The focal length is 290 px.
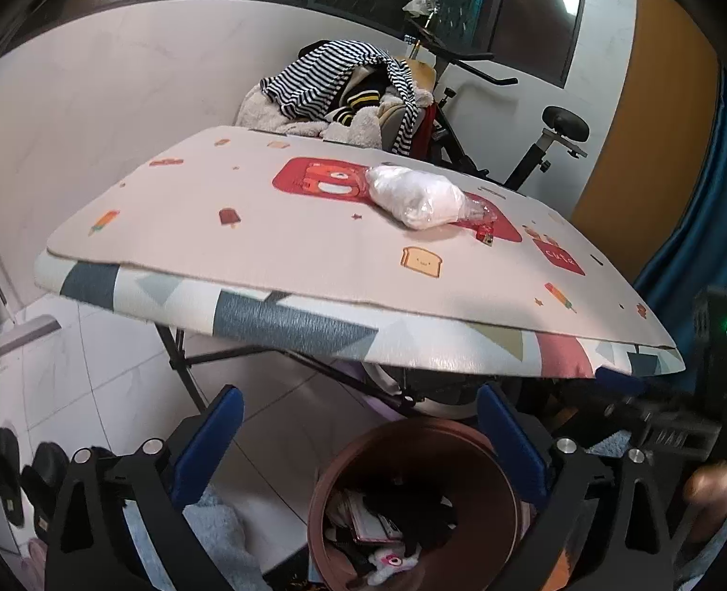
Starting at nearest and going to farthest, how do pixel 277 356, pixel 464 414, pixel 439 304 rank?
pixel 439 304 < pixel 464 414 < pixel 277 356

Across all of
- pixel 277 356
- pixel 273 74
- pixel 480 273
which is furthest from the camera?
pixel 273 74

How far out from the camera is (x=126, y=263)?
0.634 feet

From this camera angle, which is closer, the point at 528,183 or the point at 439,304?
the point at 439,304

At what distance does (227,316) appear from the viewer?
190mm

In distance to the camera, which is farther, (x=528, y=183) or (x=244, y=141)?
(x=528, y=183)

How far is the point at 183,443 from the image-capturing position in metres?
0.065

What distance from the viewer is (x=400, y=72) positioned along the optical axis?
0.810m

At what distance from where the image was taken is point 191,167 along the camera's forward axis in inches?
14.07

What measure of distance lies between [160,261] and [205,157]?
294mm

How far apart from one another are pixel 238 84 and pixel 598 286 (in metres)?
1.253

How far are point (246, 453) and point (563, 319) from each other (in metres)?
0.629

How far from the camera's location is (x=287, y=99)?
2.600ft

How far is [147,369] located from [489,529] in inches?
32.35

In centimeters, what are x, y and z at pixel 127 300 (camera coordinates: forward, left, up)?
(17.7, 18.9, -0.3)

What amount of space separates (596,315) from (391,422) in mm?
300

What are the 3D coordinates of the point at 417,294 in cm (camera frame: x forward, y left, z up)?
(24.0, -4.5, 0.1)

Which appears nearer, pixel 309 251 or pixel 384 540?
pixel 309 251

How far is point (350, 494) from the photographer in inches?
14.44

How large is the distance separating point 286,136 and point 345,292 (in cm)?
51.8

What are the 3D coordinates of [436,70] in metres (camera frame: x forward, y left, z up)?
(0.998, -0.334, 1.017)

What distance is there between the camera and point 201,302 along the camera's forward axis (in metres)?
0.190

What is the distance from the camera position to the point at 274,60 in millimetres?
846
